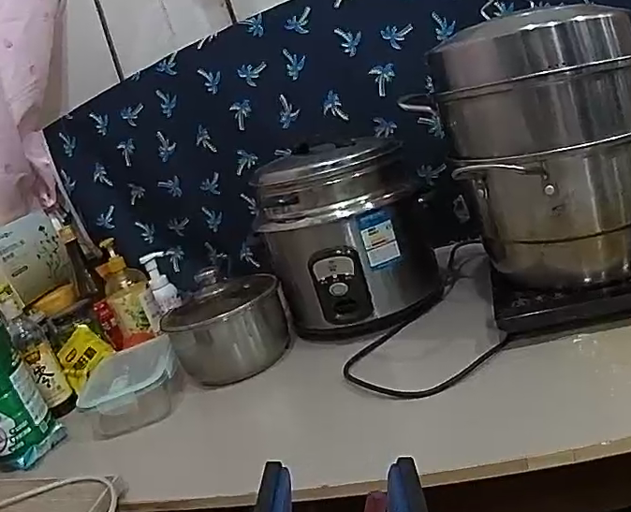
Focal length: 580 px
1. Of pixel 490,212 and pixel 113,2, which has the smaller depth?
pixel 490,212
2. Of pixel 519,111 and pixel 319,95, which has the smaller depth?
pixel 519,111
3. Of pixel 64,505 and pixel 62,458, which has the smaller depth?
pixel 64,505
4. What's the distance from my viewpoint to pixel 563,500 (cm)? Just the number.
51.0
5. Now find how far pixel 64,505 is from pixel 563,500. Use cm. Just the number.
54.8
